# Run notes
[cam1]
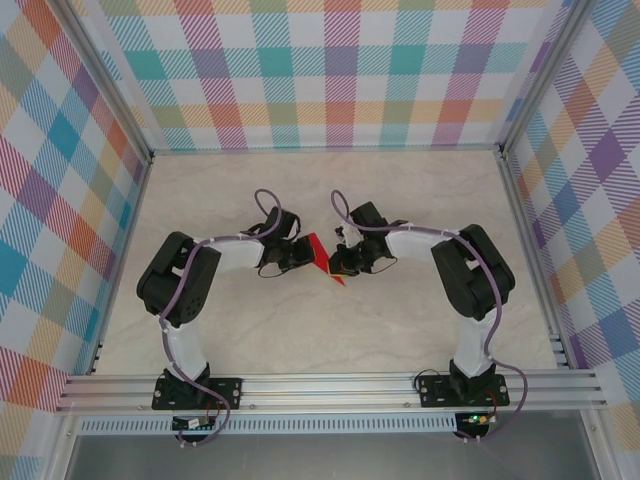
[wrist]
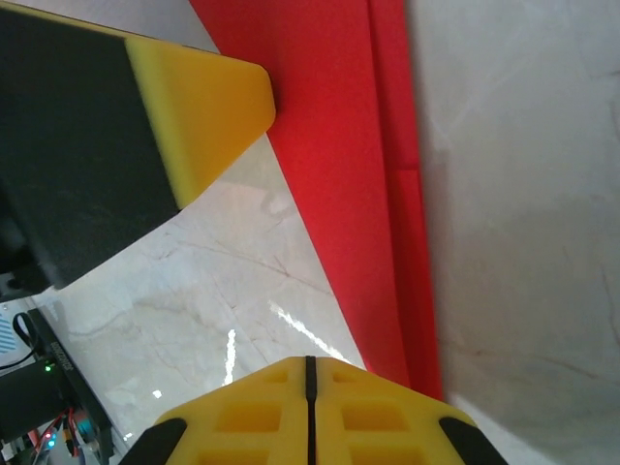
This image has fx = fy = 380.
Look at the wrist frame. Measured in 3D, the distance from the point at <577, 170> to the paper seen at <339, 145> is five centimetres.
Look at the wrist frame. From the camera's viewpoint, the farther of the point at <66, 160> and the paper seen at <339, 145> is the paper seen at <339, 145>.
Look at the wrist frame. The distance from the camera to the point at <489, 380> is eight centimetres.
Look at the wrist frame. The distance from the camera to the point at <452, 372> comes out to nine centimetres.
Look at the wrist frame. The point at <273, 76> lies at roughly ten centimetres from the camera.
